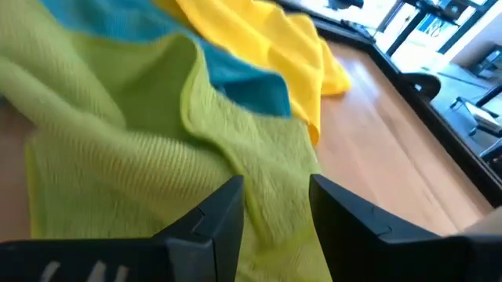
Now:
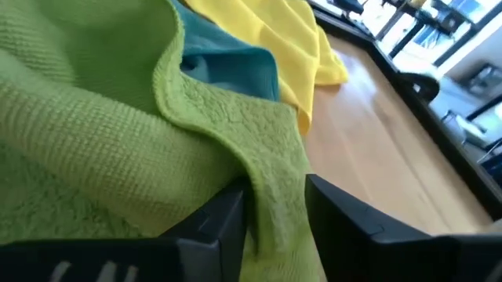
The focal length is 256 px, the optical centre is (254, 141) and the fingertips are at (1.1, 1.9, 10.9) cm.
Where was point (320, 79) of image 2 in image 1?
[325, 89]
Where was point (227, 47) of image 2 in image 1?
[242, 74]
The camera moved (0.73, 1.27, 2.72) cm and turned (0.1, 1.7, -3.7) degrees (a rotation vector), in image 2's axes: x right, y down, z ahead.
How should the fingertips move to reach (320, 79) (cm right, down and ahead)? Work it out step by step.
Same point in image 1: (325, 89)
Lens distortion: small
Without the rotation = (325, 89) rotated by (-0.1, -1.7, 3.7) degrees = (320, 94)
Shift in y = 94 − 79 = 15 px
Pixels from centre = 94 − 141 = -47 px
Depth = (focal length × move down − pixels from centre × move ahead) ÷ shift = (256 × 1.27 − (-47) × 2.72) ÷ 15 = (325.12 − (-127.84)) ÷ 15 = 452.96 ÷ 15 = 30.2 cm
Right of the camera = (x − centre x) × depth ÷ focal length = (320 − 254) × 30.2 ÷ 256 = 7.8 cm
Down from the camera = (y − centre y) × depth ÷ focal length = (79 − 141) × 30.2 ÷ 256 = -7.3 cm
Offset = (right, down, depth) − fingertips = (7.8, -7.3, 30.2) − (1.1, 1.9, 10.9) = (6.7, -9.2, 19.3) cm
Between the fingers? no
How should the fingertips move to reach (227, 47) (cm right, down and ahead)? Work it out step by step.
Same point in image 1: (242, 74)
Lens distortion: small
Without the rotation = (242, 74) rotated by (-0.1, -1.7, 3.7) degrees = (239, 73)
Shift in y = 73 − 47 = 26 px
Pixels from centre = 73 − 141 = -68 px
Depth = (focal length × move down − pixels from centre × move ahead) ÷ shift = (256 × 1.27 − (-68) × 2.72) ÷ 26 = (325.12 − (-184.96)) ÷ 26 = 510.08 ÷ 26 = 19.6 cm
Right of the camera = (x − centre x) × depth ÷ focal length = (227 − 254) × 19.6 ÷ 256 = -2.1 cm
Down from the camera = (y − centre y) × depth ÷ focal length = (47 − 141) × 19.6 ÷ 256 = -7.2 cm
Offset = (right, down, depth) − fingertips = (-2.1, -7.2, 19.6) − (1.1, 1.9, 10.9) = (-3.2, -9.1, 8.7) cm
Between the fingers? no
